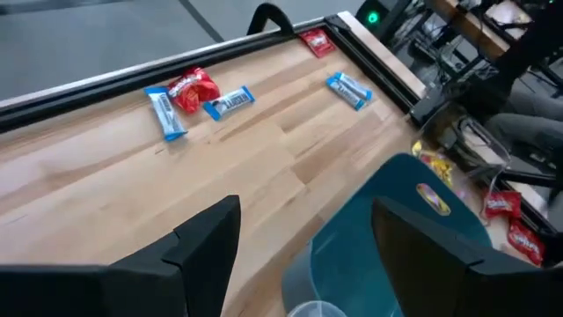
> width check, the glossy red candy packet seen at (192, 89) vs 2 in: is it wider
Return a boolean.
True
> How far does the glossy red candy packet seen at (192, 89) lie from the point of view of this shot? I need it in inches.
~17.7 in
